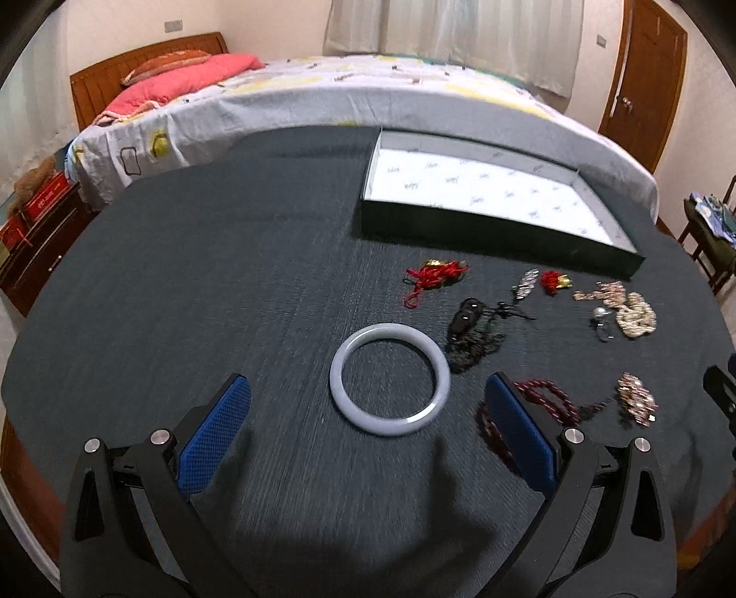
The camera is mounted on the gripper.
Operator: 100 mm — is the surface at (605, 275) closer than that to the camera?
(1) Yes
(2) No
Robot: 2
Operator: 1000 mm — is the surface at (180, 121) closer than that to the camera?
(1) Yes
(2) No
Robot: 1
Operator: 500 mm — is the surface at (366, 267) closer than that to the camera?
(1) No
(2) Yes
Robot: 2
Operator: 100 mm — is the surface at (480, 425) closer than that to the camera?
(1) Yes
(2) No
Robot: 2
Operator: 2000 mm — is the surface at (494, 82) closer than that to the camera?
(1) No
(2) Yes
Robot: 2
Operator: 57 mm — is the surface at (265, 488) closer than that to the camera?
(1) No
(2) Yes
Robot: 1
